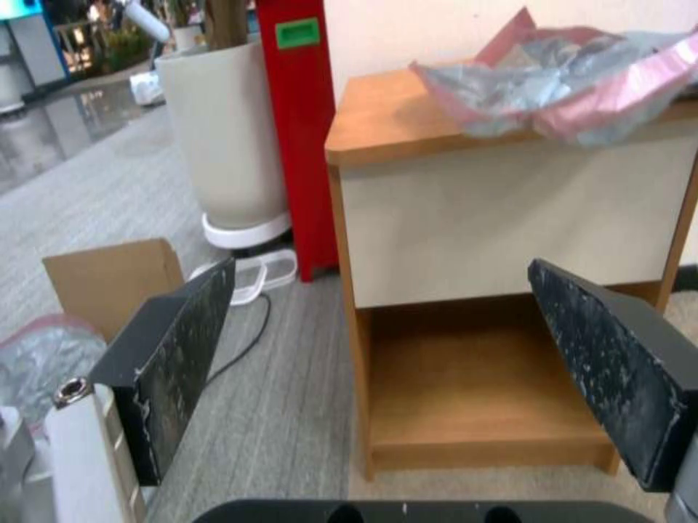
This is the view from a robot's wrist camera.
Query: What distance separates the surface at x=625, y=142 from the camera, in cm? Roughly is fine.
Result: 35 cm
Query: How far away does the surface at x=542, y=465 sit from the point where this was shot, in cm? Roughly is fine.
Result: 57 cm
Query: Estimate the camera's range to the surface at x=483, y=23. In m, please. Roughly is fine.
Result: 0.63 m
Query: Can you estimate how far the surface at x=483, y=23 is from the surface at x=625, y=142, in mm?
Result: 364 mm
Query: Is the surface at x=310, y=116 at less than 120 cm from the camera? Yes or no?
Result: yes
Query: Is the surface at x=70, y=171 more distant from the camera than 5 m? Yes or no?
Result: no
